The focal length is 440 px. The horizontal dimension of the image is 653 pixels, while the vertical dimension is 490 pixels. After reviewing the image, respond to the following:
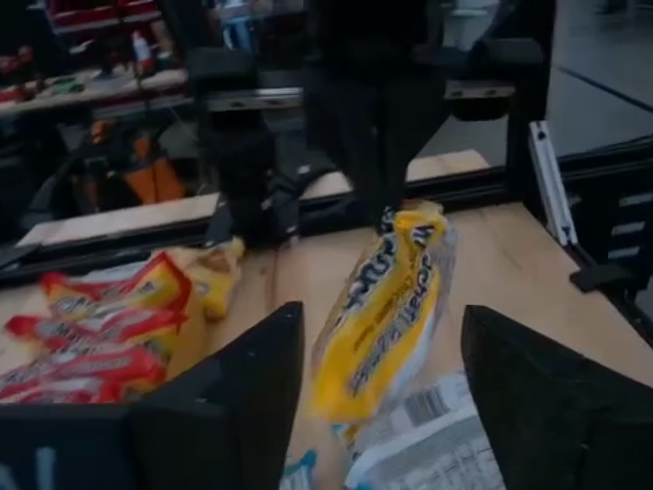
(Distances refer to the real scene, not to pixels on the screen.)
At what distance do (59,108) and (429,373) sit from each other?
284.9 cm

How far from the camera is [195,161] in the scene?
2865mm

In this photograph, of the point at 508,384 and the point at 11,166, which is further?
the point at 11,166

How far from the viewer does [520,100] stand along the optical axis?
0.507 meters

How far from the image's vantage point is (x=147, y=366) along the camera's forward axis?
32.0 centimetres

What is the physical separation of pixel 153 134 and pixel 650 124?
267.6 centimetres

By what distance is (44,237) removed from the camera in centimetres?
70.2

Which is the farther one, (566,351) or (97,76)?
(97,76)

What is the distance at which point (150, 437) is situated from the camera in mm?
38

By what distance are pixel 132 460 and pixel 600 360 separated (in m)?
0.413

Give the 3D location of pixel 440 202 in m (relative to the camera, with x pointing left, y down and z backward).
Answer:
(-0.152, -0.057, -0.582)

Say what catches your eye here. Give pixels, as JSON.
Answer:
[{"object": "held yellow packet", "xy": [381, 313]}]

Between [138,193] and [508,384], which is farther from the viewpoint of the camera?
[138,193]

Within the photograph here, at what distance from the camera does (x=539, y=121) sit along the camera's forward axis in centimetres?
52.0

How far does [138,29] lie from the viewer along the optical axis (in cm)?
287.5

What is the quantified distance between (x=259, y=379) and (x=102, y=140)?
96.42 inches

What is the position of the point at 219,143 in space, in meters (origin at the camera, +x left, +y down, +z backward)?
(0.119, -0.114, -0.502)

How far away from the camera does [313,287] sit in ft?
1.642
